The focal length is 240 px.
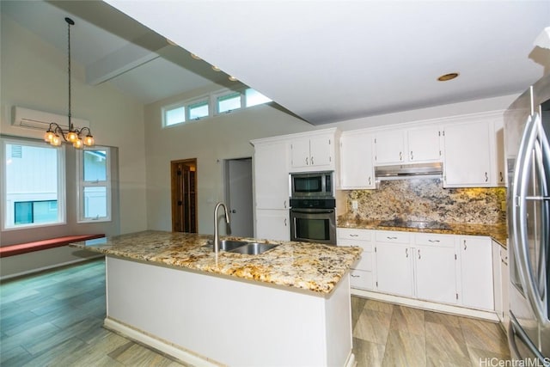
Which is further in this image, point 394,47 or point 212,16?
point 394,47

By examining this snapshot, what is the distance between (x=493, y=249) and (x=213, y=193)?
4.50 meters

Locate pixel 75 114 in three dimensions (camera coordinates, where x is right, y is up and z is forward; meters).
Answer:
(-4.12, 1.42, 4.94)

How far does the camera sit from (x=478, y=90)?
2691mm

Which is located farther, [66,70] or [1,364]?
[66,70]

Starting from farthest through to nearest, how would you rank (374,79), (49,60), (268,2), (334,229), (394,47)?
1. (49,60)
2. (334,229)
3. (374,79)
4. (394,47)
5. (268,2)

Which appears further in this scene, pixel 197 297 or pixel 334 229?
pixel 334 229

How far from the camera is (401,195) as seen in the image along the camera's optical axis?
3445 millimetres

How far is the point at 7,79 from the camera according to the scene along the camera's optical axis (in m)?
4.10

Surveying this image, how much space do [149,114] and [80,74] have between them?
1.53 metres

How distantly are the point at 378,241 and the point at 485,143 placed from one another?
65.7 inches

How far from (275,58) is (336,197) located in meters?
2.00

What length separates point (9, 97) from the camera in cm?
414

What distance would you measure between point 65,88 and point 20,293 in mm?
3803

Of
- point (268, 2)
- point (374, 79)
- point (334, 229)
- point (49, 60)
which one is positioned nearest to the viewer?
point (268, 2)

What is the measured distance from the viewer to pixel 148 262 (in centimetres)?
220

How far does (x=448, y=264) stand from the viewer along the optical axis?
2.64 meters

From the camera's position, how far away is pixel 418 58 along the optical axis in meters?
1.95

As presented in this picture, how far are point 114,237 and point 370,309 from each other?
3.08 meters

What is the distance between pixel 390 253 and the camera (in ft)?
9.63

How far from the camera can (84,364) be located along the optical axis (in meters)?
2.04

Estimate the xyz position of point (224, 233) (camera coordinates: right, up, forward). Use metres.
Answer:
(-1.06, -1.05, 5.02)

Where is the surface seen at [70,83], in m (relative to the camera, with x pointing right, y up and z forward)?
(-4.10, 1.99, 4.78)
